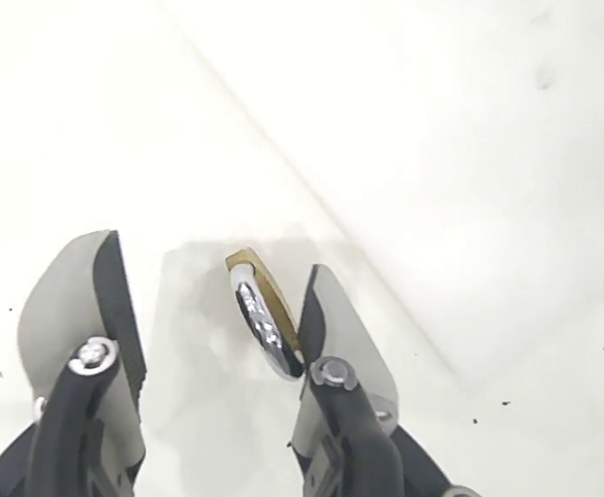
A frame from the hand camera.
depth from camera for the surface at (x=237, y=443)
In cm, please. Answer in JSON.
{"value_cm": 16.6}

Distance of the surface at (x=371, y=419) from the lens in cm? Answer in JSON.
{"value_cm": 8.4}

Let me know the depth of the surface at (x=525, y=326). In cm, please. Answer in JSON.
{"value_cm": 17.5}

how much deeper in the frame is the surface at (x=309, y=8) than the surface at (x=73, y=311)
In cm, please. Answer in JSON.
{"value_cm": 8.4}

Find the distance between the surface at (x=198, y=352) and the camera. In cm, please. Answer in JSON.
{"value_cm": 16.4}

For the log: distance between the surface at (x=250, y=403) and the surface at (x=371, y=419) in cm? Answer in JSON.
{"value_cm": 9.4}

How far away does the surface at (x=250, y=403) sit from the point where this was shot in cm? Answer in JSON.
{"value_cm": 16.6}

